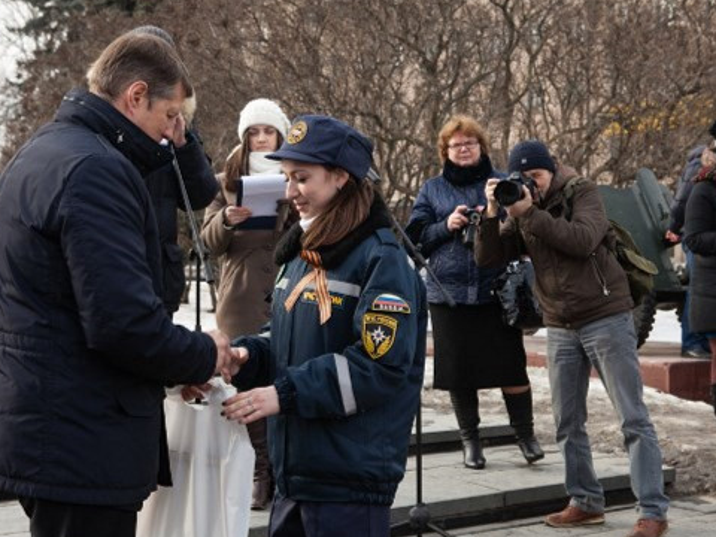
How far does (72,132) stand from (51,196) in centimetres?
23

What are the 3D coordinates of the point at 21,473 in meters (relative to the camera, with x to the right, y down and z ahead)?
(-0.78, 0.48, 2.93)

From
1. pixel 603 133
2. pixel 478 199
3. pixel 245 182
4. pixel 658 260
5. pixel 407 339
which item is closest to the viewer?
pixel 407 339

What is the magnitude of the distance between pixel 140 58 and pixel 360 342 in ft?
3.11

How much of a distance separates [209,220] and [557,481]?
7.96ft

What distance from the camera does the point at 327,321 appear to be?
3521 mm

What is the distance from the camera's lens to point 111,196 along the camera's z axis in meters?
2.96

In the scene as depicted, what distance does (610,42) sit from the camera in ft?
50.0

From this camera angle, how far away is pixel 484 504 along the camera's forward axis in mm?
6550

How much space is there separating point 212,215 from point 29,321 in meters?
3.29

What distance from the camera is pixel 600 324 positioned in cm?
598

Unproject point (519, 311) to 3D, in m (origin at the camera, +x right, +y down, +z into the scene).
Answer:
(0.85, 0.22, 6.66)

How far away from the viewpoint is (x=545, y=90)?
16.1 metres

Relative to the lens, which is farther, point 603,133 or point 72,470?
point 603,133

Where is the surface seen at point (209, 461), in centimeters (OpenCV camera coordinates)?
(-42, 55, 359)

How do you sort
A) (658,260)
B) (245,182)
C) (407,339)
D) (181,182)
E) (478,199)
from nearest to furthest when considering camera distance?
(407,339), (181,182), (245,182), (478,199), (658,260)

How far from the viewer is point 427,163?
49.7ft

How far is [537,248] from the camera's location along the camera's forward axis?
20.0ft

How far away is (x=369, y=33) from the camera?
14647 mm

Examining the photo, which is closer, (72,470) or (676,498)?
(72,470)

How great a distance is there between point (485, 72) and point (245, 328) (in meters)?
9.79

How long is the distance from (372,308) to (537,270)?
286cm

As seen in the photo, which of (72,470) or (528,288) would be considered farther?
(528,288)
